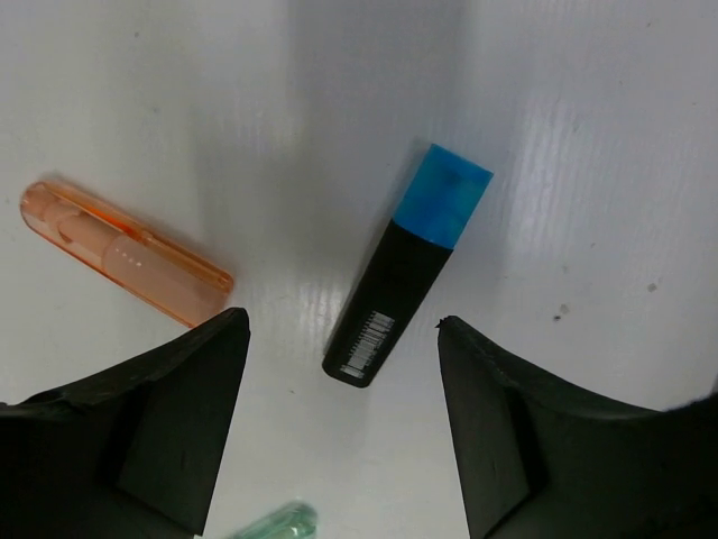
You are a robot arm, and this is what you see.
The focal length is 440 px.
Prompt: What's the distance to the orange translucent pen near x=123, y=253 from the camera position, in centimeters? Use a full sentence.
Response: The orange translucent pen near x=123, y=253 is at a depth of 17.0 centimeters.

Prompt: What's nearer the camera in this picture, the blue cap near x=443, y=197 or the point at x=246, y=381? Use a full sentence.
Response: Of the two, the blue cap near x=443, y=197 and the point at x=246, y=381, the one nearest the camera is the blue cap near x=443, y=197.

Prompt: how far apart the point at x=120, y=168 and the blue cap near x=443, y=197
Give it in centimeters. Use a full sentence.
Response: In the real scene, the point at x=120, y=168 and the blue cap near x=443, y=197 are separated by 12.4 centimeters, point to point.

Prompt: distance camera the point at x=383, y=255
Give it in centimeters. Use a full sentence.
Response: The camera sees the point at x=383, y=255 at a depth of 17.2 centimeters.

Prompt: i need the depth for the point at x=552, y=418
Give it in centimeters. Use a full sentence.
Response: Looking through the camera, the point at x=552, y=418 is about 6.3 centimeters away.

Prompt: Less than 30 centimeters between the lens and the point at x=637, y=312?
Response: Yes.

